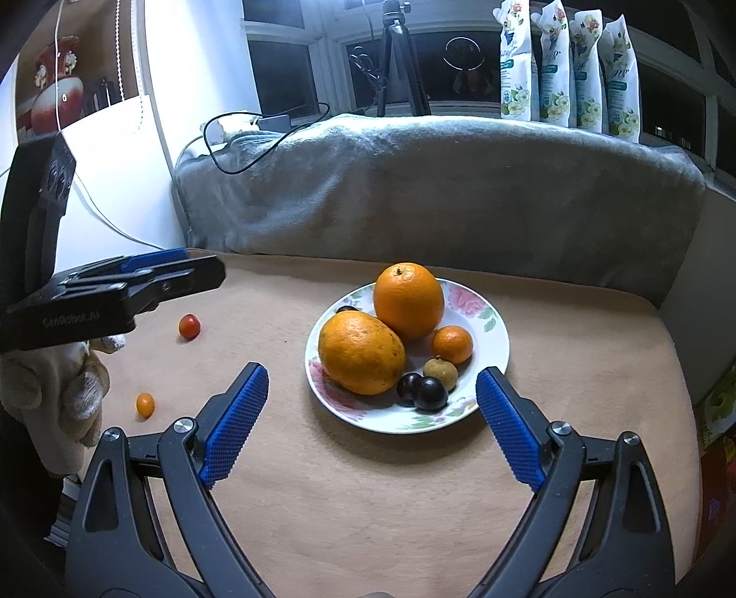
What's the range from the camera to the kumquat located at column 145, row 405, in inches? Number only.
8.9
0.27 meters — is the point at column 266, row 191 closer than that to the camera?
nope
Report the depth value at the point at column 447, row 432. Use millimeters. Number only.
195
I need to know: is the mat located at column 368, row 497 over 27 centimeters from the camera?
nope
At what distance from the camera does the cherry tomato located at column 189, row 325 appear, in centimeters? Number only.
32.4
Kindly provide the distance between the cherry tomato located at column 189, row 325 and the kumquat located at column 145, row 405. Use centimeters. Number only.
12.9
